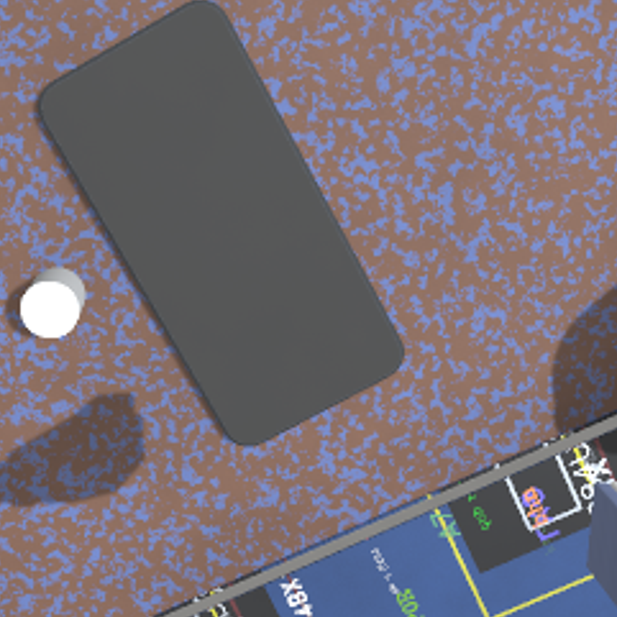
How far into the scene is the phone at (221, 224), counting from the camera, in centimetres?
35.9 centimeters.
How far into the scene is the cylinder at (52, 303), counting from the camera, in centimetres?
34.3 centimeters.
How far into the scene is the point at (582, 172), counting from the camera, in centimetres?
37.9 centimeters.
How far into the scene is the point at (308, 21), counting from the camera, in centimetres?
35.3 centimeters.
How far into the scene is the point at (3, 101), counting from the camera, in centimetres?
34.6 centimeters.
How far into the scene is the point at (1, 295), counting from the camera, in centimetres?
36.4 centimeters.
